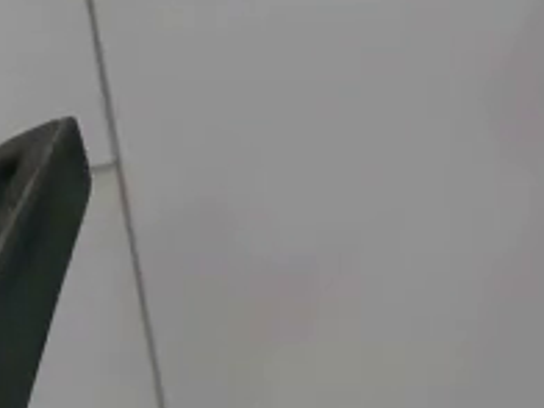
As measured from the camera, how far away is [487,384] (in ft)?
2.60

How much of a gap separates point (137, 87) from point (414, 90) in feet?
0.63

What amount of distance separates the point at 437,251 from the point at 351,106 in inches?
5.99

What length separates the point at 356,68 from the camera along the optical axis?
61.0 cm

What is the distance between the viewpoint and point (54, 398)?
2.154 ft

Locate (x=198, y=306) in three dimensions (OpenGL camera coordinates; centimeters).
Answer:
(-5.0, -7.3, -66.0)

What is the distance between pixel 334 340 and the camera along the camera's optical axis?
71.5 centimetres

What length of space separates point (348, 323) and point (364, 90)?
0.635 ft

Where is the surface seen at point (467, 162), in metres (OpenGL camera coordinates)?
(0.148, 0.031, -0.676)

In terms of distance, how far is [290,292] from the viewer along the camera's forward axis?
680mm

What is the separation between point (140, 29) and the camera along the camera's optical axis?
1.817ft

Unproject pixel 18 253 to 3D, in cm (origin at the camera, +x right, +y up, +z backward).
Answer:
(-2.8, -0.6, -10.5)

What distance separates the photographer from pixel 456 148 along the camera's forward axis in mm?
666

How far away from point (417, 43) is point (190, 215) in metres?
0.19

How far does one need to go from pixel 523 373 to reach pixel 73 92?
474mm

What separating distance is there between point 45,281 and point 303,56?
19.54 inches

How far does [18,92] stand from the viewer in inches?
21.68

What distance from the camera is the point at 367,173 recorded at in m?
0.65
